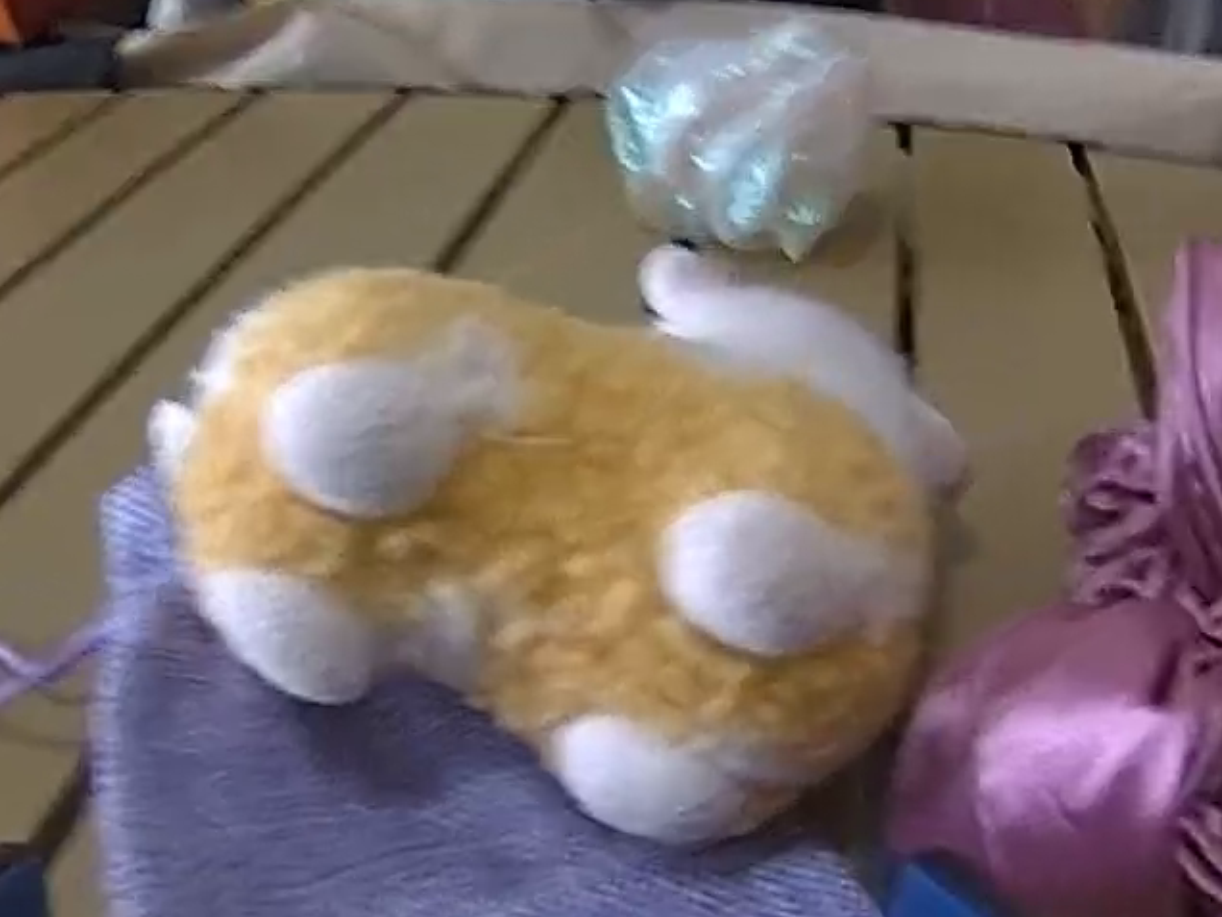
If the rule is 'grab the yellow plush toy unless it is farther from the camera than the crumpled pale green plastic wrapper', should the yellow plush toy be grabbed?
yes
A rope from the camera is just long enough to reach the yellow plush toy. Would it reach the crumpled pale green plastic wrapper too?
no
Trimming the picture strip by strip from its top, does the yellow plush toy survive longer than the crumpled pale green plastic wrapper?
yes
Which of the yellow plush toy or the crumpled pale green plastic wrapper leaves more empty space between itself and the bottom of the image?
the crumpled pale green plastic wrapper
